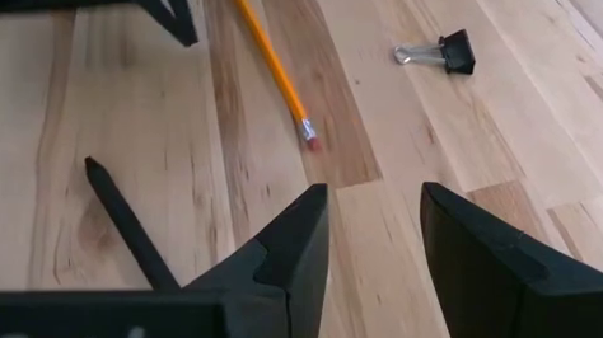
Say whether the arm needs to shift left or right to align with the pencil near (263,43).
Left.
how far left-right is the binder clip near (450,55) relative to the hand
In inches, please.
2.7 inches to the right.
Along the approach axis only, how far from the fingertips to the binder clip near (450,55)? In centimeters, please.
Around 19.8 centimeters.
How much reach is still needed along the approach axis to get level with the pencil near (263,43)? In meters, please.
Around 0.192 meters.
